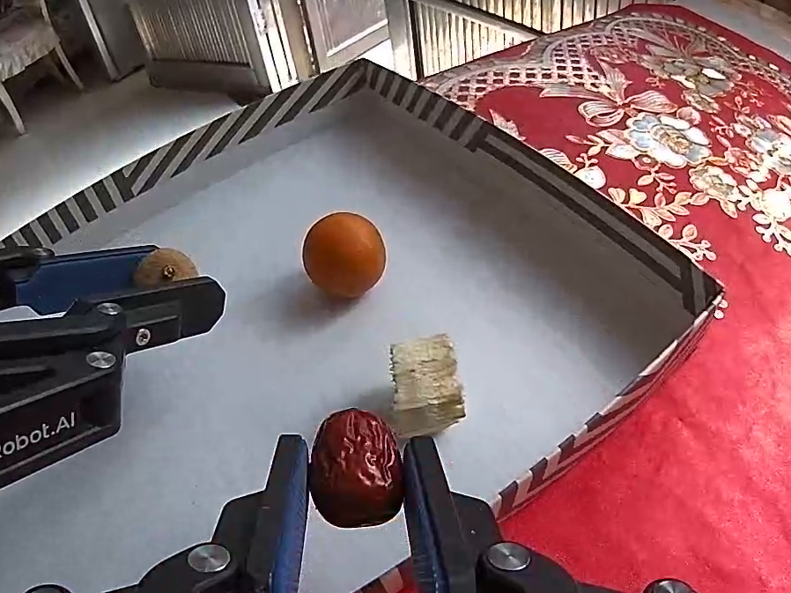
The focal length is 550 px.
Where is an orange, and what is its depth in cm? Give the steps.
Pixel: (342, 253)
Edge pixels: (344, 212), (344, 297)
Span in pixels = 297 - 212 = 85 px
Actual span ≈ 3.2 cm
Depth = focal length · actual span / span in pixels = 550 · 3.2 / 85 = 20.7 cm
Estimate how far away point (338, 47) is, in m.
2.003
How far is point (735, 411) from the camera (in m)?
0.159
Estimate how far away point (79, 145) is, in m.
2.010
